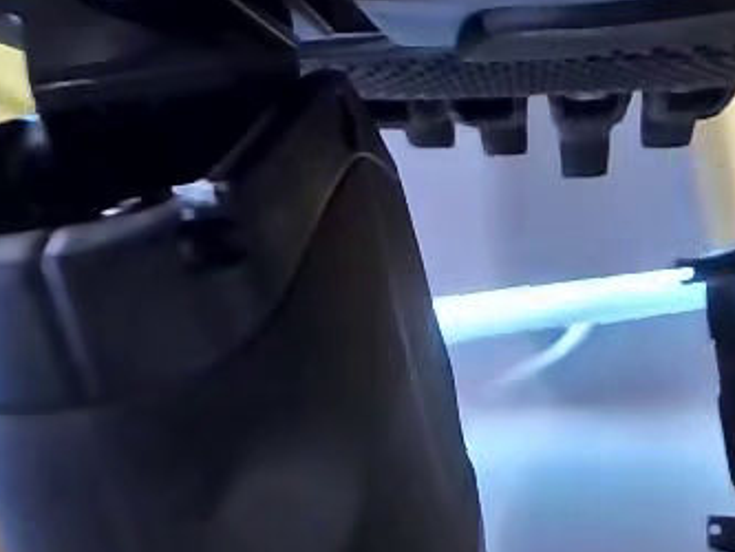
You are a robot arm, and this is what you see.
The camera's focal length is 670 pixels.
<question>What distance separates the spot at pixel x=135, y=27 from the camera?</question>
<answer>Depth: 6.5 cm.</answer>
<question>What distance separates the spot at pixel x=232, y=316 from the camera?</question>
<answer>Depth: 5.7 cm.</answer>
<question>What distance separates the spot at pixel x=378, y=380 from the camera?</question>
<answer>Depth: 7.0 cm.</answer>
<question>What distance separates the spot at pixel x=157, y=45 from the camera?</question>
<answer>Depth: 6.4 cm.</answer>
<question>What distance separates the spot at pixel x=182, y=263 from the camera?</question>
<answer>Depth: 5.5 cm.</answer>
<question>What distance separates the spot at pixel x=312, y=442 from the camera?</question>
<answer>Depth: 6.5 cm.</answer>
